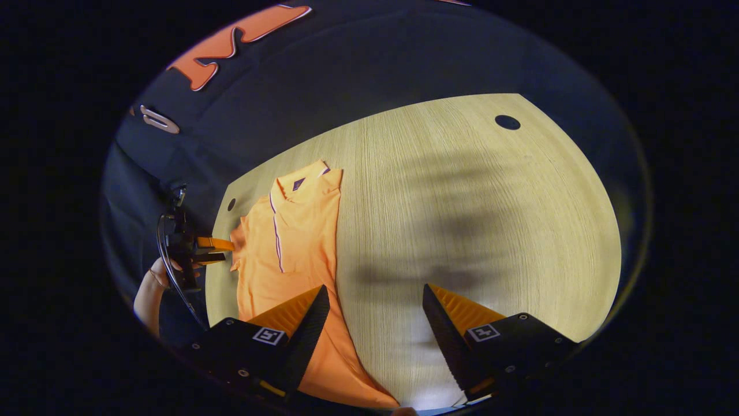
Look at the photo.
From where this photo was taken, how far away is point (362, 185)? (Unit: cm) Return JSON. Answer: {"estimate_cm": 31.9}
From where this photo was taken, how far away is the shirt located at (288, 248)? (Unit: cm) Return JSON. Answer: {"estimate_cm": 31.3}
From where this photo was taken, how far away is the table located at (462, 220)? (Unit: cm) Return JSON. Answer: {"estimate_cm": 22.3}
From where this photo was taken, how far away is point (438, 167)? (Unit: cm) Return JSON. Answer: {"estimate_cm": 27.3}
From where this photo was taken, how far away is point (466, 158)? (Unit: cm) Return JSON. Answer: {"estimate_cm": 25.9}
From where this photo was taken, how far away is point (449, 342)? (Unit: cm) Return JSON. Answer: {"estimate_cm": 7.1}
